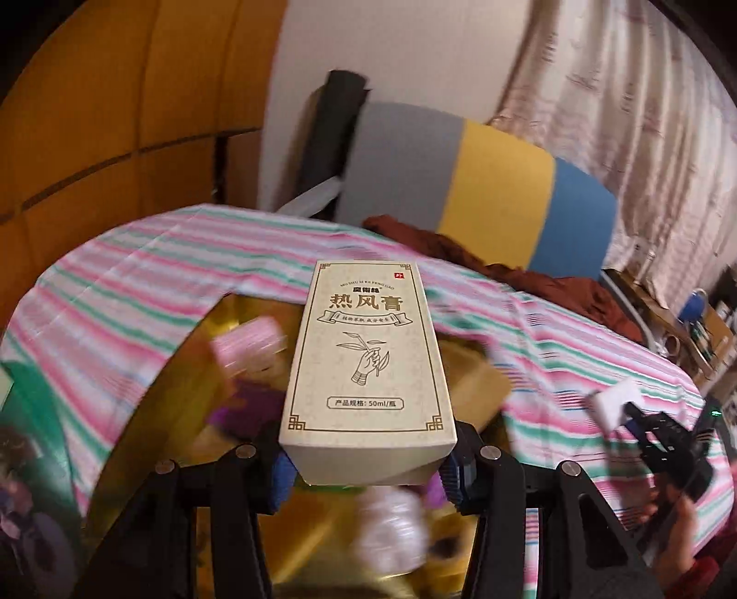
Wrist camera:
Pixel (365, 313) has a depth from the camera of 112 mm.
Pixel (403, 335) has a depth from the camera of 105 mm.
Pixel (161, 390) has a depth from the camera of 177 mm.
